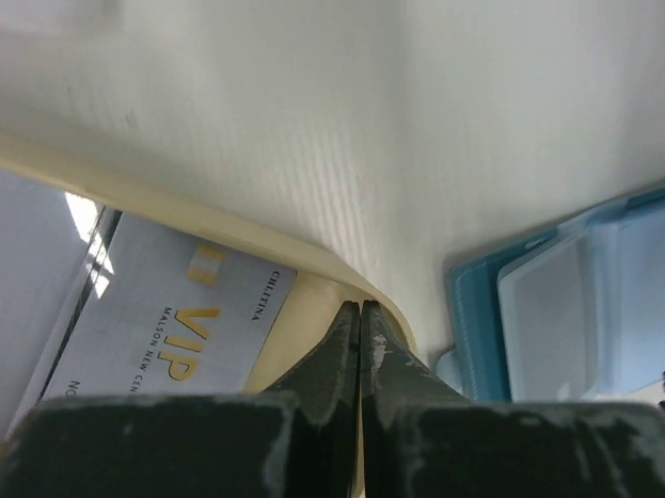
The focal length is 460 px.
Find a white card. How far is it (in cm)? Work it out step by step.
Location: (174, 327)
Edge pixels: (90, 299), (250, 371)
Apparent span = sqrt((250 - 90)^2 + (371 - 299)^2) = 175 px
True span ≈ 5.7 cm
Distance from the camera = focal length * true span / apparent span = 460 * 5.7 / 175 = 15.0 cm
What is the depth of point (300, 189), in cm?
16.3
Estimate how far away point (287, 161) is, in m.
0.159
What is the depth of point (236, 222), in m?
0.152
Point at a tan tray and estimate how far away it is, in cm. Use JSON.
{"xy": [174, 205], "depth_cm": 14.2}
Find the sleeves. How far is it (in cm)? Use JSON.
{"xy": [644, 274], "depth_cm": 21.4}
